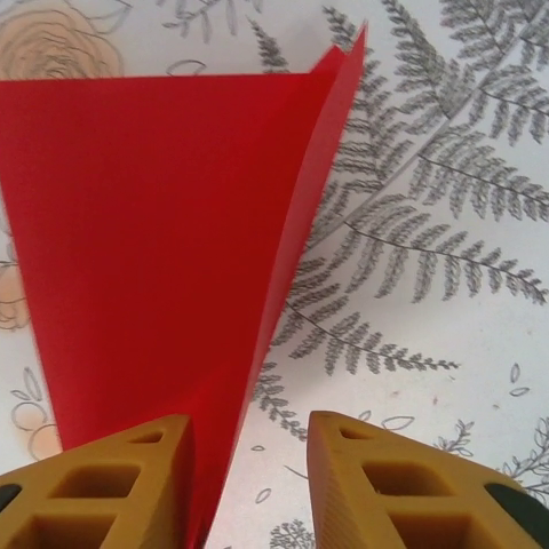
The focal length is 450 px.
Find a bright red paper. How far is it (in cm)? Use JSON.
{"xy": [162, 195], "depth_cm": 11.2}
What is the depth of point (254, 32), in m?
0.111
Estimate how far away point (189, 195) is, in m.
0.111
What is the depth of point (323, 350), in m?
0.123
